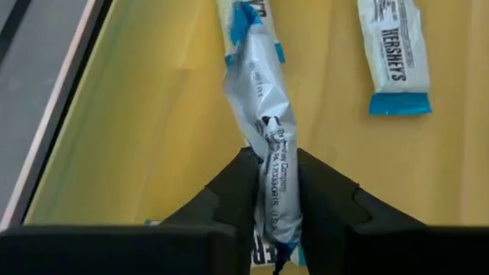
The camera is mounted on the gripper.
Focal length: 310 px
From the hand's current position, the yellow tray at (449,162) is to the right.
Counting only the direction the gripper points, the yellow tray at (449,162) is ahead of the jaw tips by 2 inches.
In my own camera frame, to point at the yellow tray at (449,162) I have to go down.
